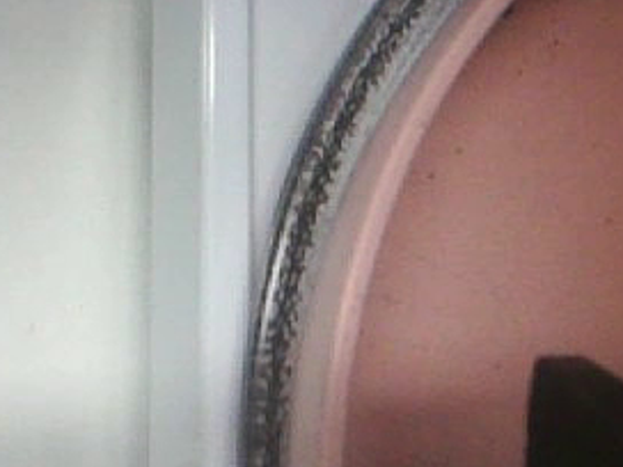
estimated depth of the surface at (438, 369): 18 centimetres
estimated depth of the surface at (62, 76): 22 centimetres
estimated depth of the surface at (363, 374): 18 centimetres
